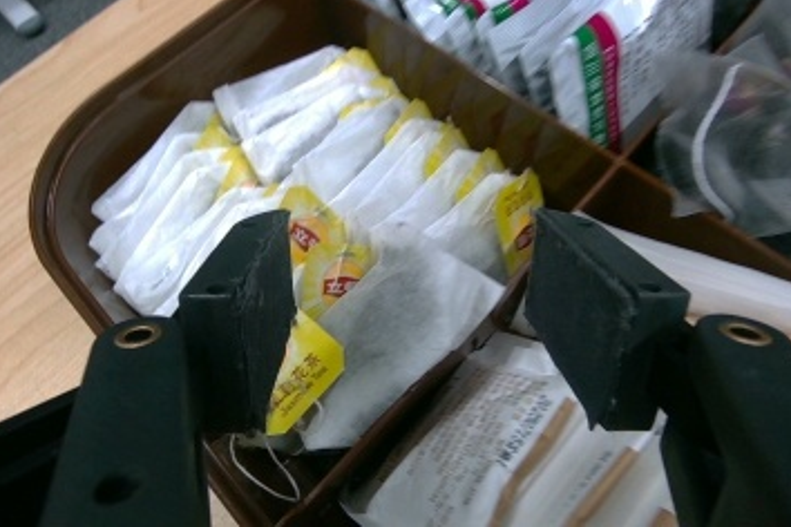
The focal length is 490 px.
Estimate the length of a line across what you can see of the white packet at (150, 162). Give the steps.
Real size ≈ 5.4 cm
Edges: (99, 216), (207, 103)
Size in the image = √((207 - 99)² + (216 - 103)²) = 156 px
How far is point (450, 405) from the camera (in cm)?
12.8
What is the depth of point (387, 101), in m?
0.173
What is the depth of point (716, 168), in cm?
11.7
